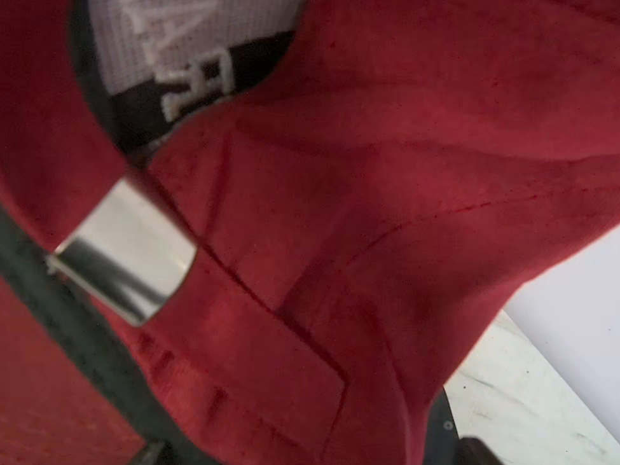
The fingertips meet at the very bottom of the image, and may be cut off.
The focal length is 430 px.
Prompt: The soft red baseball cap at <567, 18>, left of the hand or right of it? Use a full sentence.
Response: With respect to the fingers, the soft red baseball cap at <567, 18> is located on the right.

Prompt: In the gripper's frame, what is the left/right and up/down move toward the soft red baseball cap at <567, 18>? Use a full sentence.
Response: The sideways and vertical offset from the gripper's axis to the soft red baseball cap at <567, 18> is 4.0 centimetres right and 8.4 centimetres up.

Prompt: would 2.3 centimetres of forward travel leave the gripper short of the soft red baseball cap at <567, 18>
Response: No

